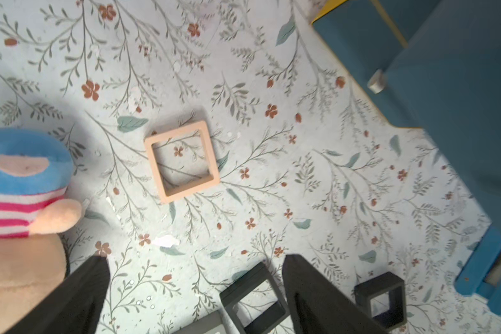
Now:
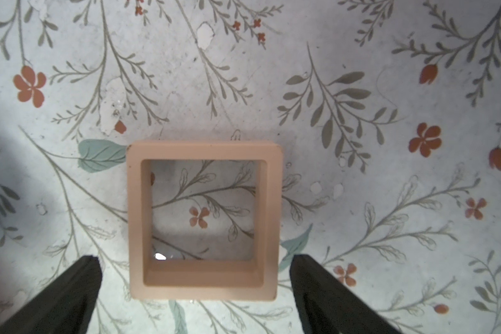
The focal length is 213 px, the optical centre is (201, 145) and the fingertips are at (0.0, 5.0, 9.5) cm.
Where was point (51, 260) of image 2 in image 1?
[103, 180]
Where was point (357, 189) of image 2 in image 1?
[246, 133]
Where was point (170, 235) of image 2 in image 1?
[165, 161]
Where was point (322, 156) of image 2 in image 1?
[231, 120]
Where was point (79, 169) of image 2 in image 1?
[118, 131]
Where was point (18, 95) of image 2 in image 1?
[84, 94]
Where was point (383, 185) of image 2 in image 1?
[256, 131]
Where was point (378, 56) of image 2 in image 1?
[250, 76]
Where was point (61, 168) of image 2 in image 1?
[108, 131]
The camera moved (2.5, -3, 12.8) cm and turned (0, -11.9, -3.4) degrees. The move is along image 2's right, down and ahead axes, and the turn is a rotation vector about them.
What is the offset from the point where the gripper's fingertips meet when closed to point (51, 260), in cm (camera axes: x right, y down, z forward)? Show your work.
Same point in image 1: (103, 180)
Lens distortion: small
Corrected for the turn = (103, 180) rotated by (0, 11.9, 3.4) degrees = (151, 173)
Disparity in x = 151 - 51 = 100 px
Pixels from centre = 151 - 201 = -50 px
Depth = (focal length * move right - pixels from centre * move ahead) / disparity = (213 * 2.5 - (-50) * 12.8) / 100 = (532.5 - (-640)) / 100 = 1172.5 / 100 = 11.7 cm
Right of the camera ~ -8.2 cm
Down from the camera ~ 5.9 cm
From the fingertips = (right, down, depth) - fingertips = (-8.2, 5.9, 11.7) - (0.0, 5.0, 9.5) = (-8.2, 0.9, 2.2) cm
Would the fingertips close on that exact spot? no
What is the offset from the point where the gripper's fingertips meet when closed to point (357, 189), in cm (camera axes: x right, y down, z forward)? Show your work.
Same point in image 1: (246, 133)
Lens distortion: small
Corrected for the turn = (246, 133) rotated by (0, 11.9, 3.4) degrees = (296, 136)
Disparity in x = 296 - 357 = -61 px
Pixels from centre = 296 - 201 = 95 px
Depth = (focal length * move right - pixels from centre * move ahead) / disparity = (213 * 2.5 - 95 * 12.8) / (-61) = (532.5 - 1216) / (-61) = -683.5 / (-61) = 11.2 cm
Right of the camera ~ 8.3 cm
Down from the camera ~ 2.2 cm
From the fingertips = (right, down, depth) - fingertips = (8.3, 2.2, 11.2) - (0.0, 5.0, 9.5) = (8.3, -2.8, 1.7) cm
Would the fingertips close on that exact spot? no
